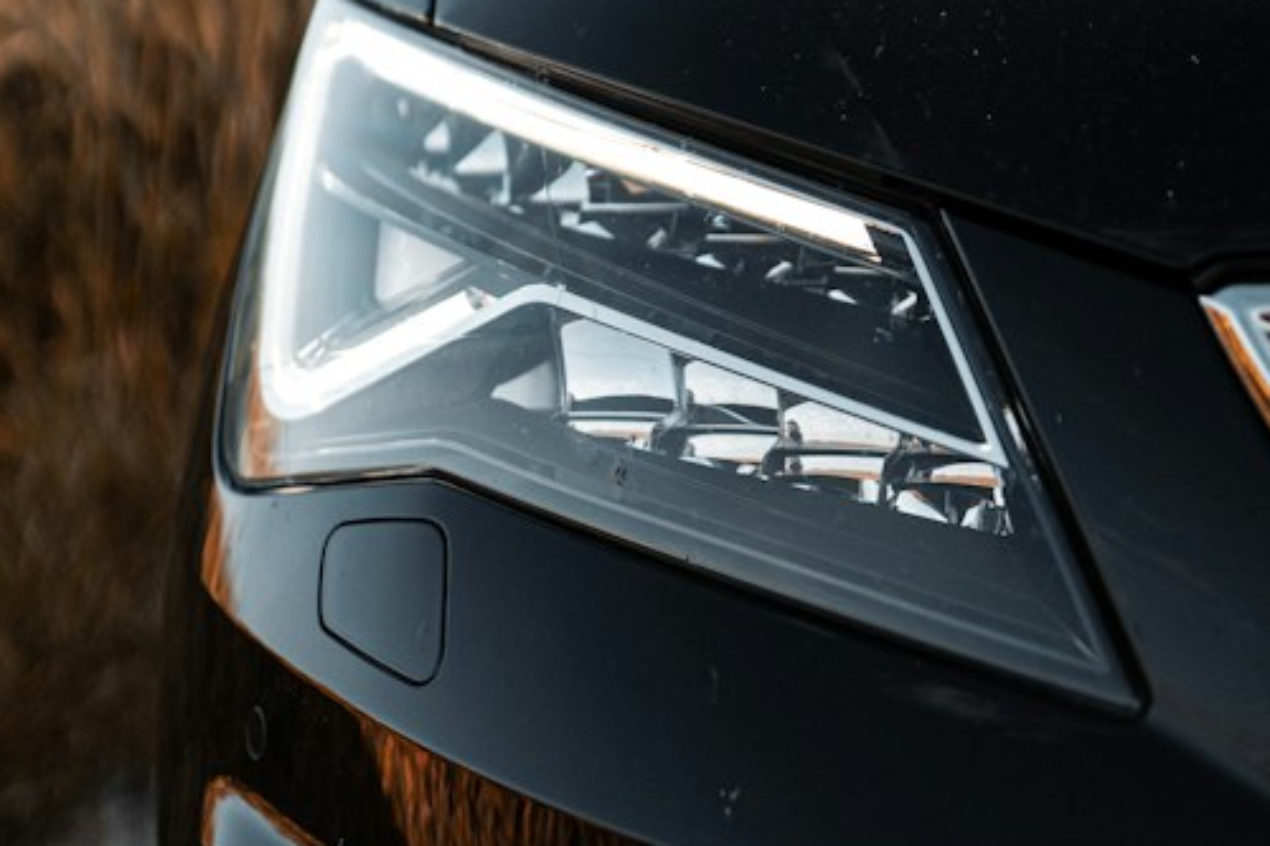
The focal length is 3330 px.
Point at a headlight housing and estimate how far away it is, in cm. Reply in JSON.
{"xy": [638, 351], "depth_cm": 115.3}
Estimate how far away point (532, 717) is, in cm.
110.1
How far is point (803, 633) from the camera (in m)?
1.065
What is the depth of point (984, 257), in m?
1.089
